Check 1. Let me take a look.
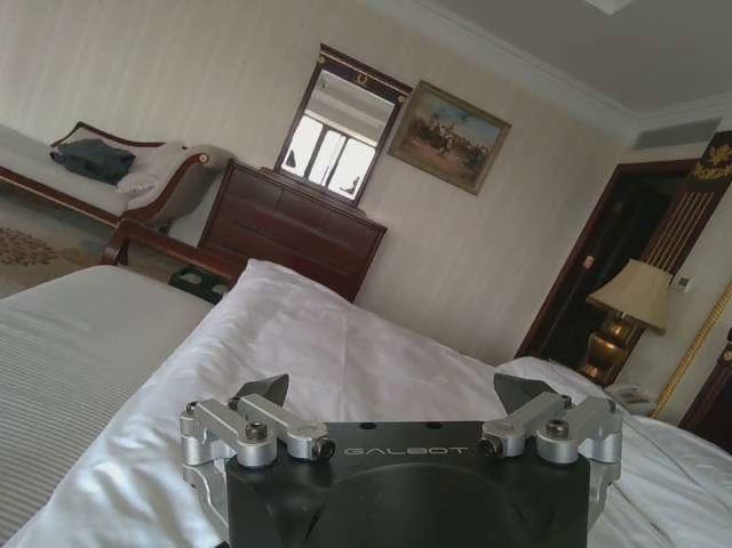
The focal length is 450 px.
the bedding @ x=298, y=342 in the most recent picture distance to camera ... 1.1 meters
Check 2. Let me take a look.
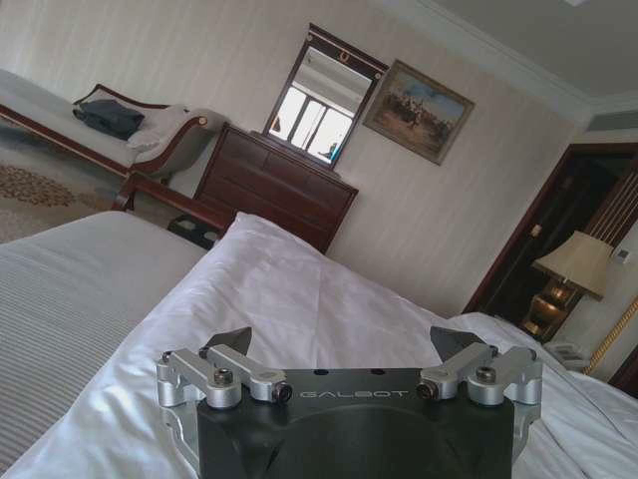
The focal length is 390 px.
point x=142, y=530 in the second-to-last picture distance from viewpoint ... 0.4 meters
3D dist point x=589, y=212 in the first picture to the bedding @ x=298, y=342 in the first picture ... 3.4 meters
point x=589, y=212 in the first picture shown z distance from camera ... 3.7 meters
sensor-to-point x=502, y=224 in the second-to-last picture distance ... 3.7 meters
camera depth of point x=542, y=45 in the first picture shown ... 3.2 meters
